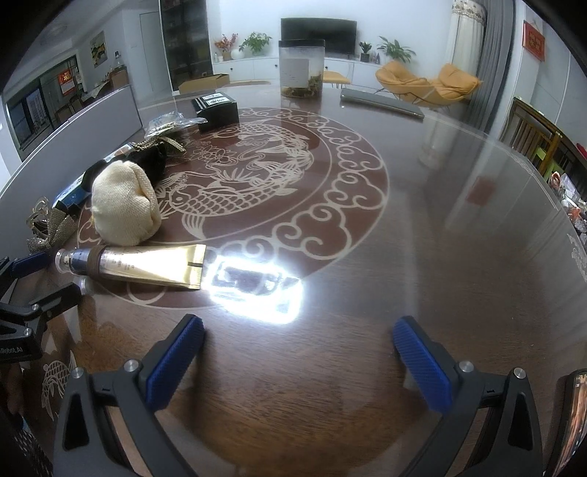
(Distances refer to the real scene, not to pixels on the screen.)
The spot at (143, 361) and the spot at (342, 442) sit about ten centimetres from each other.
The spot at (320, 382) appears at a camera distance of ten centimetres.
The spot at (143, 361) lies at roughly seven centimetres from the camera.
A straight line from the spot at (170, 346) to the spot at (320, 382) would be seven centimetres long.
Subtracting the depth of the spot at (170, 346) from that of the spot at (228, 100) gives seventeen centimetres.
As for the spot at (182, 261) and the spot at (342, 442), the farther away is the spot at (182, 261).
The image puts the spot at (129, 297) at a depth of twelve centimetres.
